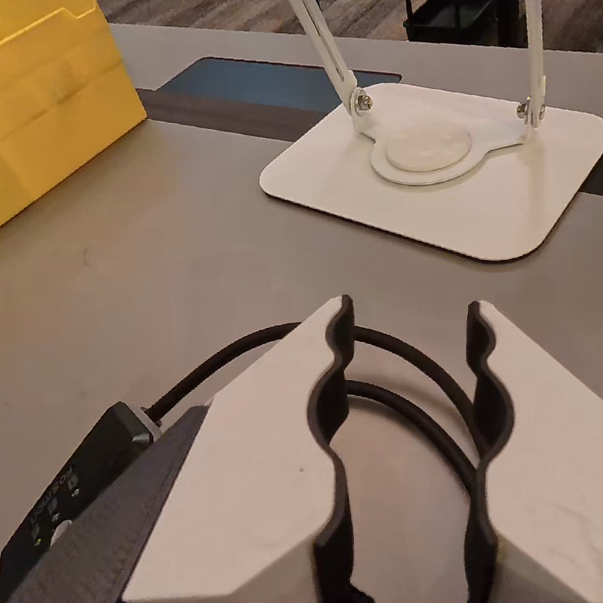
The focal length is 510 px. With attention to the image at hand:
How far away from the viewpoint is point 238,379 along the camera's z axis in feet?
0.342

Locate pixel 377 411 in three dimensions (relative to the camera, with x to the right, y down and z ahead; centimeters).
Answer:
(4.1, 5.6, 24.8)

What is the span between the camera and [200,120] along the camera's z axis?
52.5cm

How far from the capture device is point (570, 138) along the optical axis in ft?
1.122

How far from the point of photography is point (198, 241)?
1.292ft

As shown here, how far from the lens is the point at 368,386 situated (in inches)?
9.70

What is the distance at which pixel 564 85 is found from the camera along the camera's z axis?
0.397 m

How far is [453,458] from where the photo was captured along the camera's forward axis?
0.209 m

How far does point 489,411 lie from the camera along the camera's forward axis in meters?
0.096

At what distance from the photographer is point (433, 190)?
0.347m
